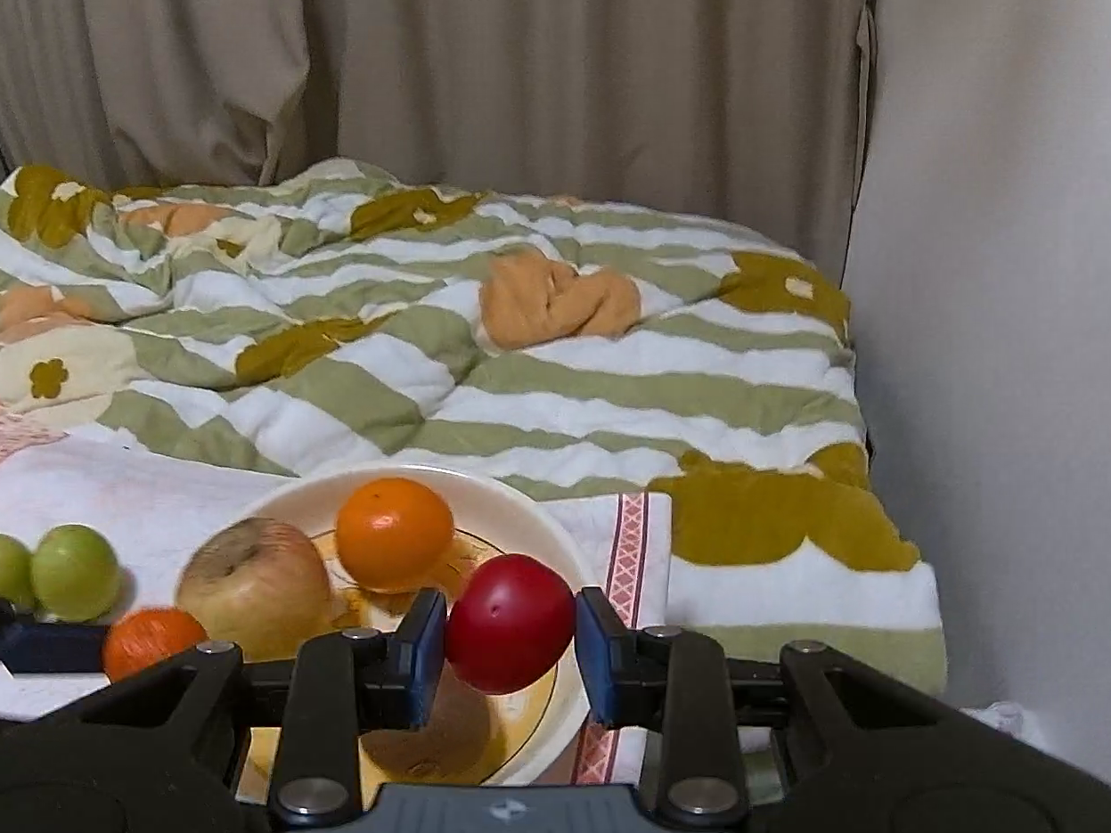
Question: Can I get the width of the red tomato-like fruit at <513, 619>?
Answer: 25 mm

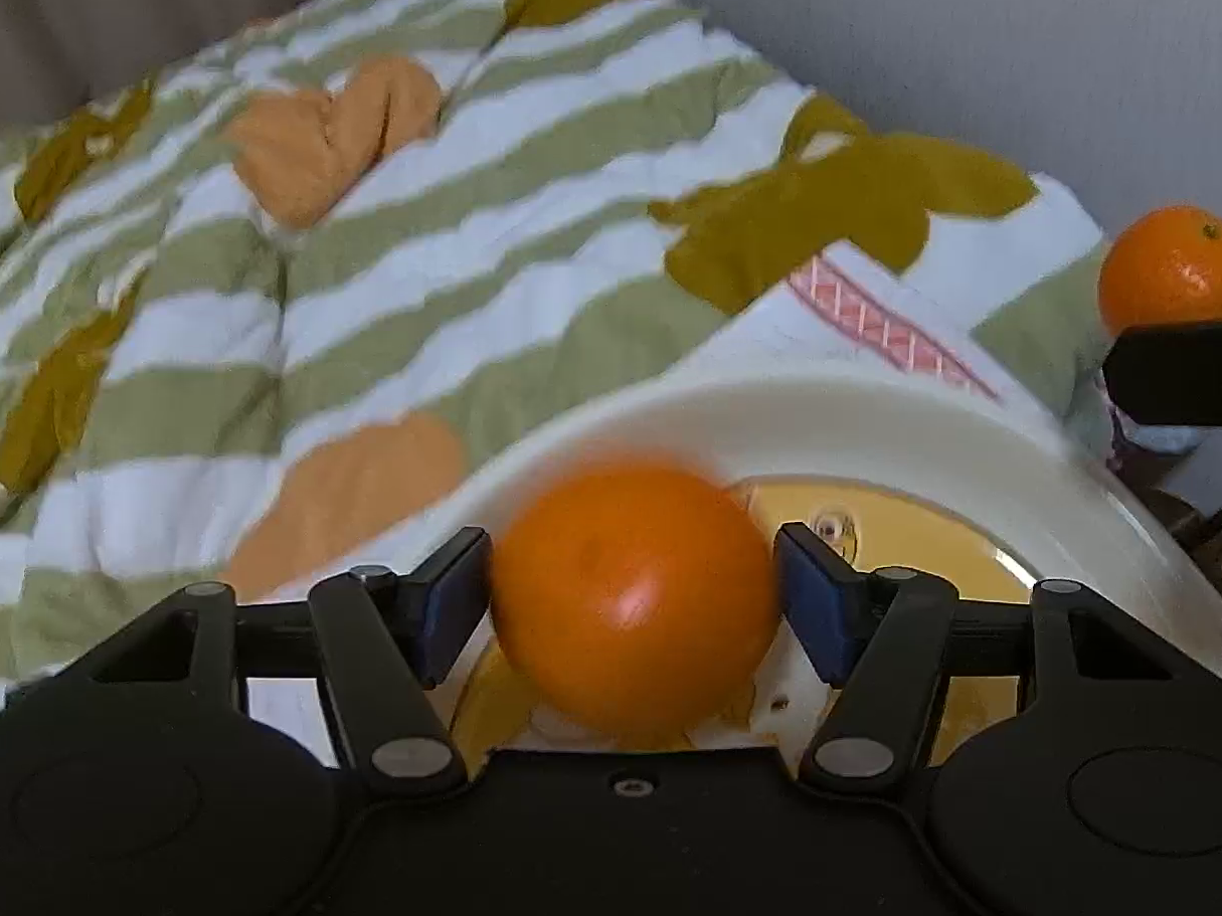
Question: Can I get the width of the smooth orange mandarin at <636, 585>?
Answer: 54 mm

